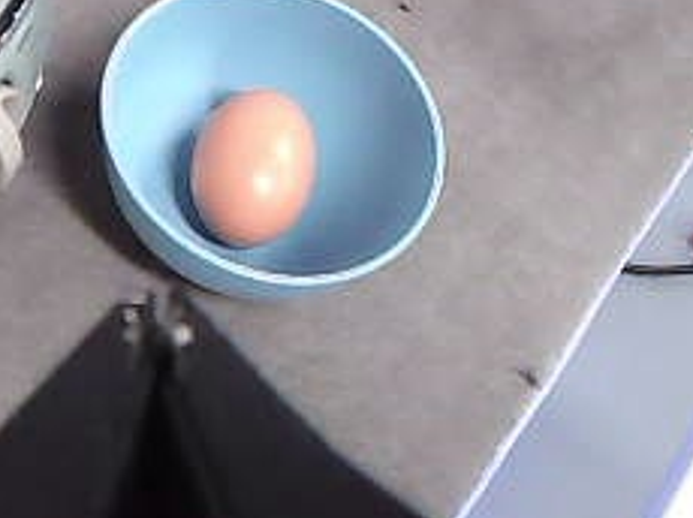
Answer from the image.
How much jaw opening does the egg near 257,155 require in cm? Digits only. 4.3
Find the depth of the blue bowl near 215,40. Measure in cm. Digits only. 49.6
